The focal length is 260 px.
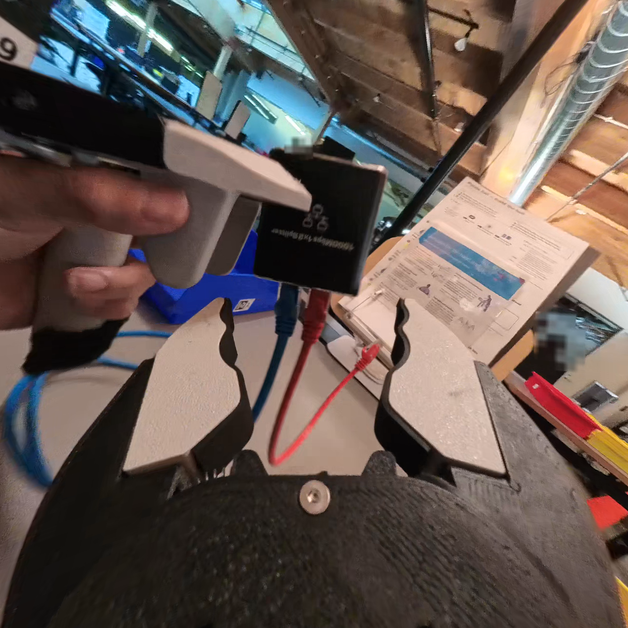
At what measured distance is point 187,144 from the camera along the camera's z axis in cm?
8.9

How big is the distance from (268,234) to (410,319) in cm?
7.3

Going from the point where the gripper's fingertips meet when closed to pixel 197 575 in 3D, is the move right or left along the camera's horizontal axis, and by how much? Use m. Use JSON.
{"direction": "left", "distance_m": 0.018}

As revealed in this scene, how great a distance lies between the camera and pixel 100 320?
13.4 centimetres

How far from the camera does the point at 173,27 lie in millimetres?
4441

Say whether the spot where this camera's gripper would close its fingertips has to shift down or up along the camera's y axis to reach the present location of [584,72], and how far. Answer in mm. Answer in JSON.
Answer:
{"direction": "up", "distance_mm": 1713}

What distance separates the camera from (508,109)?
2856mm

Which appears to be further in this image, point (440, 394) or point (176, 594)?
point (440, 394)

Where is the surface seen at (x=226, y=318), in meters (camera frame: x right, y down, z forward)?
(-0.036, 0.002, 0.109)

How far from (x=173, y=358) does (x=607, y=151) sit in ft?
16.201

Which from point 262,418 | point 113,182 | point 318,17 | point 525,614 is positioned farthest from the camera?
point 318,17

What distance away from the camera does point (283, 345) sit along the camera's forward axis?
142 millimetres

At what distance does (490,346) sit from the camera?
1.563 feet

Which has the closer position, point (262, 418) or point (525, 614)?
point (525, 614)

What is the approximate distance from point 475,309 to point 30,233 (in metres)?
0.578

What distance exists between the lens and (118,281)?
12.6 cm

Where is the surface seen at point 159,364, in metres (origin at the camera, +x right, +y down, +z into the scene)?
(-0.050, 0.016, 0.085)

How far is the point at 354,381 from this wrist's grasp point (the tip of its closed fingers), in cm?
44.9

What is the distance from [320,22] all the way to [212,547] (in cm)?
667.7

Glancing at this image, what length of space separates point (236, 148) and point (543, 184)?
587.5 cm

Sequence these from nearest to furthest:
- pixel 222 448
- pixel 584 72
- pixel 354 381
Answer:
pixel 222 448
pixel 354 381
pixel 584 72

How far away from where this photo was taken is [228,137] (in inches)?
113.69

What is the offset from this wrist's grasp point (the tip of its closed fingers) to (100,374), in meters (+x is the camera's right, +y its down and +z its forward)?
(-0.213, 0.069, 0.118)

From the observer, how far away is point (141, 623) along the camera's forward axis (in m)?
0.037

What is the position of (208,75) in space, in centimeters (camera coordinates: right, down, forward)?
(-89.5, -202.7, 223.6)

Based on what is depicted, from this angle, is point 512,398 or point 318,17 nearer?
point 512,398
